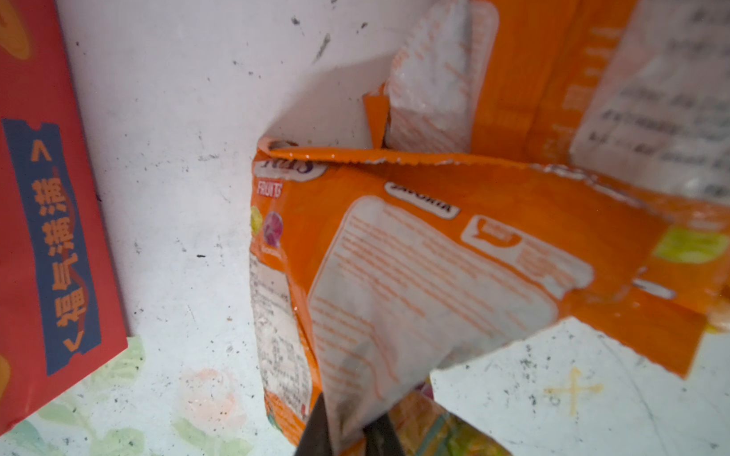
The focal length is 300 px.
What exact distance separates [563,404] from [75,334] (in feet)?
0.782

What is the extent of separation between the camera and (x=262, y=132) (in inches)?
5.21

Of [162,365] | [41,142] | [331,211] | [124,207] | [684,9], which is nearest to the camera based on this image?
[684,9]

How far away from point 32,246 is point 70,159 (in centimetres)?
4.2

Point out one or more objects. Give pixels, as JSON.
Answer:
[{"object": "yellow-green multicoloured packet", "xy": [450, 444]}, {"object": "orange-and-white packet", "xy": [437, 269]}]

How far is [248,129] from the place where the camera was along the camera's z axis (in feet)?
0.435

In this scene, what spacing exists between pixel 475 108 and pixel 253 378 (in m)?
0.167

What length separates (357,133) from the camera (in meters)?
0.129

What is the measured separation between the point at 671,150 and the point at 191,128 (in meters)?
0.161

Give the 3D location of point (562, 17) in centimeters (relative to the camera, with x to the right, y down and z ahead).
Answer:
(4.2, -4.2, 6.8)

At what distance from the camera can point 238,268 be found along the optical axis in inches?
5.88

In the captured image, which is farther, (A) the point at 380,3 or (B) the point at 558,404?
(B) the point at 558,404

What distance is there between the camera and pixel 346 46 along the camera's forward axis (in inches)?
4.81

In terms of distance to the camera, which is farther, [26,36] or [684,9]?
[26,36]

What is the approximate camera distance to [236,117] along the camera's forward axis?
132 millimetres

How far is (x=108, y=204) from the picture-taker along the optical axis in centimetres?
14.7

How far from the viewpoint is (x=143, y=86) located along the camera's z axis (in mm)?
132

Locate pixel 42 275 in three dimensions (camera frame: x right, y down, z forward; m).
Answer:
(-0.132, 0.018, 0.113)
